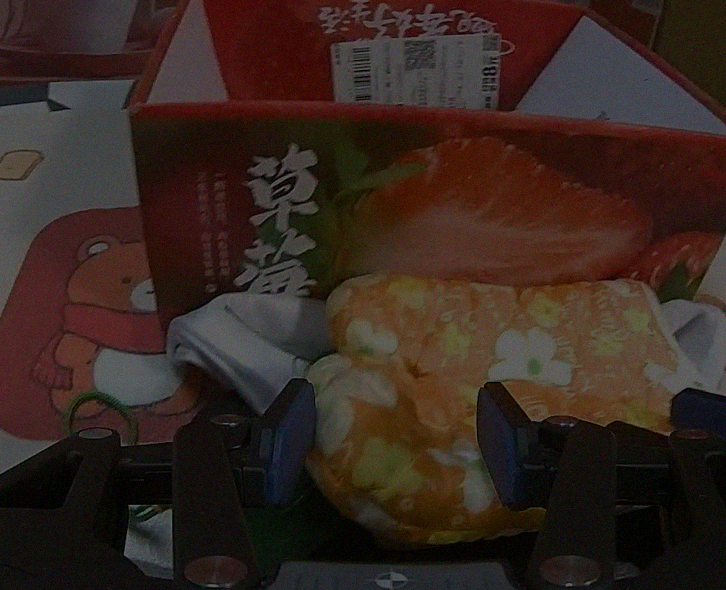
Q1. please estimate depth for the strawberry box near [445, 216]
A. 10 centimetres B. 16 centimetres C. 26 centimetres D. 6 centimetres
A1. C. 26 centimetres

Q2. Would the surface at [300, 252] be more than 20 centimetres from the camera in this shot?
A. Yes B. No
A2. A. Yes

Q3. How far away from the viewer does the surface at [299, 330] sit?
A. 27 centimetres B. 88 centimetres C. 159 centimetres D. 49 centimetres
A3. A. 27 centimetres

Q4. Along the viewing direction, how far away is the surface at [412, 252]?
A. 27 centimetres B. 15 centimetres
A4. A. 27 centimetres

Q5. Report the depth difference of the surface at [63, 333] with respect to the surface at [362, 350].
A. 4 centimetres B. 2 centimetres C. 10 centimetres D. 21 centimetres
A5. A. 4 centimetres

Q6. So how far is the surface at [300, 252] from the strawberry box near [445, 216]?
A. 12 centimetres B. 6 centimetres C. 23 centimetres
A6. B. 6 centimetres

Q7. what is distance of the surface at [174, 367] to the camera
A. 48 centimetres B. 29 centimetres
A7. B. 29 centimetres

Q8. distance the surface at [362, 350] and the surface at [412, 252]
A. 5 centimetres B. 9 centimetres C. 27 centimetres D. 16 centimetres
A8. A. 5 centimetres

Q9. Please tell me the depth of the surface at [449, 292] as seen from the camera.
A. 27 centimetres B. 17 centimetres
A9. A. 27 centimetres

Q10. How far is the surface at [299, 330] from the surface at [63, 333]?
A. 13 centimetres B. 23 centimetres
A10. A. 13 centimetres

